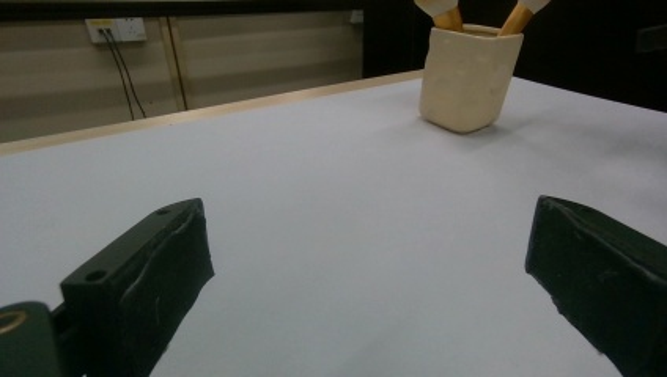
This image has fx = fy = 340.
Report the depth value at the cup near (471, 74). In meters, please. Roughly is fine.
0.36 m.

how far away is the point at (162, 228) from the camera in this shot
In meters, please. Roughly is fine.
0.07 m.

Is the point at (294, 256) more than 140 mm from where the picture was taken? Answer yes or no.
Yes.

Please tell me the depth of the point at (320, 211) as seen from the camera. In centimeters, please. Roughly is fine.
27 cm.

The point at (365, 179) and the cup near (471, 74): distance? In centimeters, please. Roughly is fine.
17 cm.

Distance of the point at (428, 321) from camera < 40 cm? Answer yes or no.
Yes.

